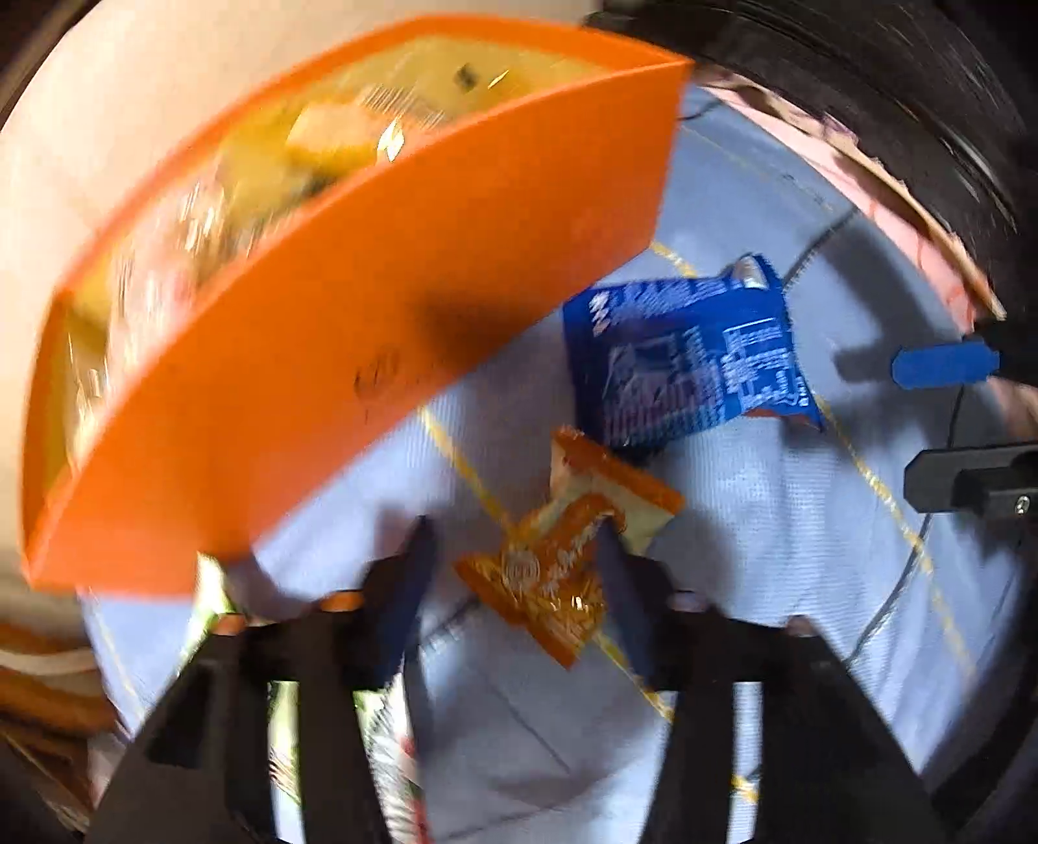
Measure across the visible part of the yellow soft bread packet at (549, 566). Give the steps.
True size ~ 6.7 cm
Edges: (508, 621), (627, 464)
Size in the image = sqrt((627 - 508)**2 + (621 - 464)**2) = 197 px
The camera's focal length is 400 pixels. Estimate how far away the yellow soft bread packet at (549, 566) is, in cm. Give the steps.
Distance from the camera = focal length * true size / size in the image = 400 * 6.7 / 197 = 13.6 cm
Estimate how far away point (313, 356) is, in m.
0.101
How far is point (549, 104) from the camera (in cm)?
8.1
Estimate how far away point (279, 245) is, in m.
0.069
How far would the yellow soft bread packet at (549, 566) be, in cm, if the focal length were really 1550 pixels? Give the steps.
Distance from the camera = focal length * true size / size in the image = 1550 * 6.7 / 197 = 52.7 cm
